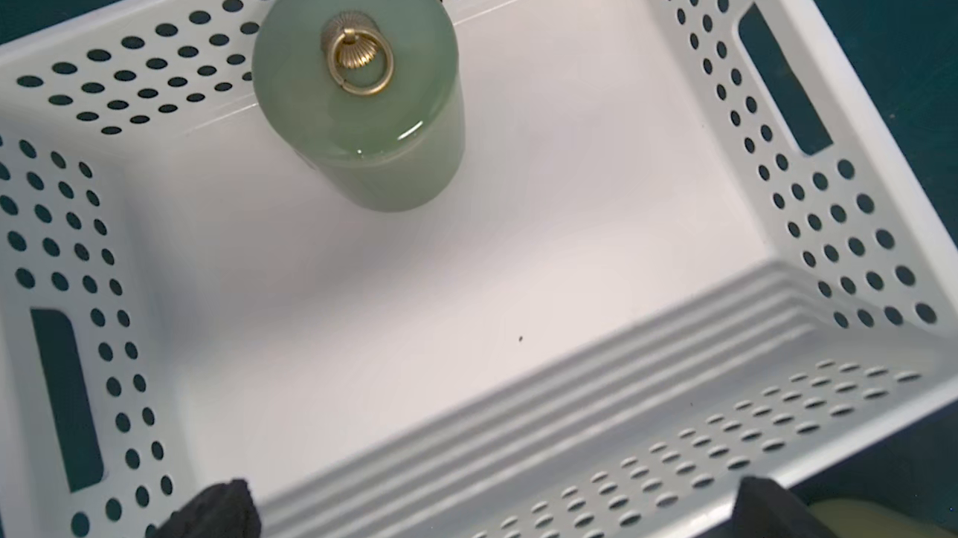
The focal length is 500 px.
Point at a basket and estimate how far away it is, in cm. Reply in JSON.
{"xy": [493, 383], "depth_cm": 24.7}
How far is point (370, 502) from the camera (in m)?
0.235
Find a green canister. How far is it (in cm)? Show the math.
Position in the image: (354, 51)
Edges: (257, 97), (458, 78)
Size in pixels = sqrt((458 - 257)^2 + (97 - 78)^2) = 202 px
True size: about 7.3 cm
Depth = focal length * true size / size in pixels = 500 * 7.3 / 202 = 18.1 cm
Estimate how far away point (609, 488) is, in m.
0.211
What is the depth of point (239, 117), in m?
0.271
